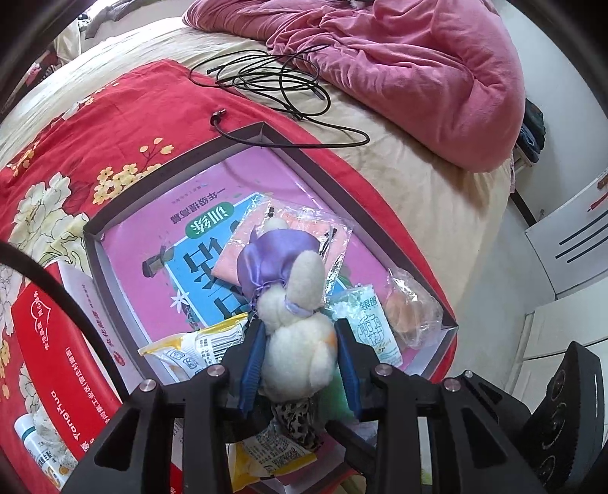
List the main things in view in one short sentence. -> A plush toy held by a gripper, a tray with a purple book and small packets, a red box, a black cable and pink bedding on a bed.
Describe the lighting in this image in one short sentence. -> The scene is evenly and brightly lit, with the objects easy to see.
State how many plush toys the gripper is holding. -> One plush toy
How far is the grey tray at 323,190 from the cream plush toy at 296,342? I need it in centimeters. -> 17.2 cm.
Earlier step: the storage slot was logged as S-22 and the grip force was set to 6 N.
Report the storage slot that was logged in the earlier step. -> S-22
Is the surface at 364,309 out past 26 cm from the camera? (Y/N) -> N.
